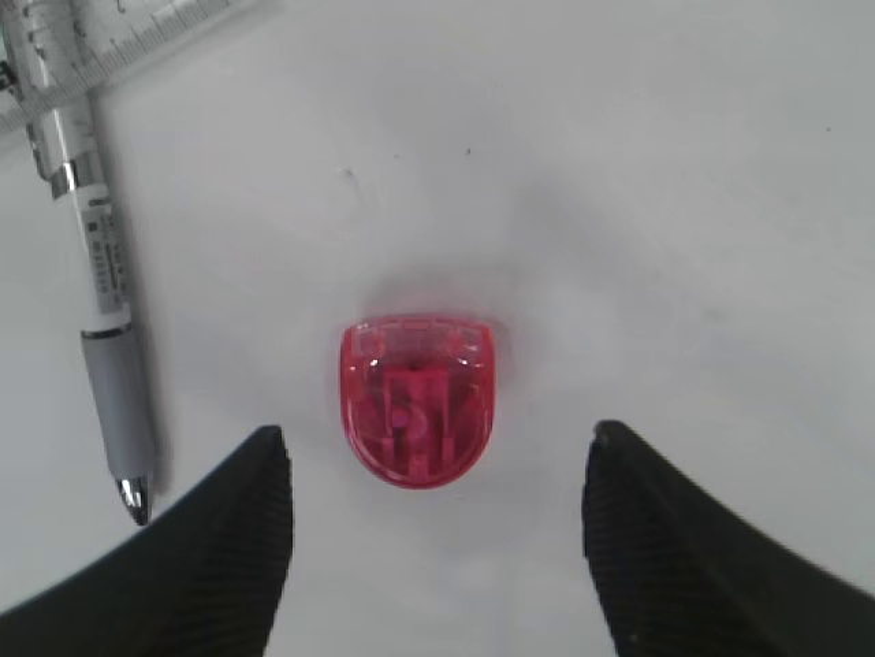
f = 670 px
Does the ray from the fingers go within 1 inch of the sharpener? yes
